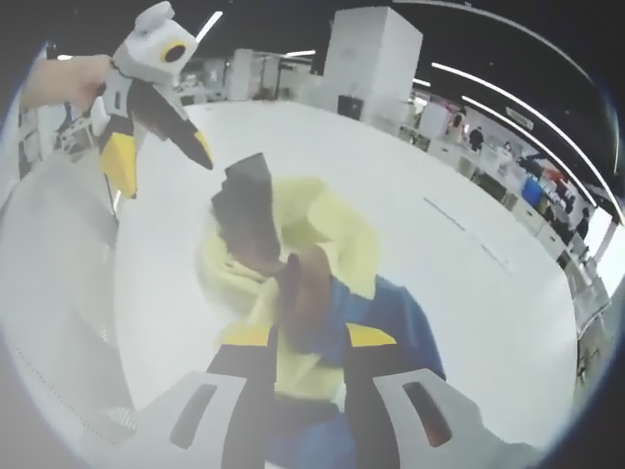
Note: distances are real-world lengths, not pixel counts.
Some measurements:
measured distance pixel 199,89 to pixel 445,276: 6207mm.
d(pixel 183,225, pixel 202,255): 92mm.
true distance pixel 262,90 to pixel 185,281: 6783mm.
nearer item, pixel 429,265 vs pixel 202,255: Pixel 202,255.
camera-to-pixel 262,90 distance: 5104mm.
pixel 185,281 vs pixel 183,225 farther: Pixel 183,225.
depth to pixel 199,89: 3922mm.
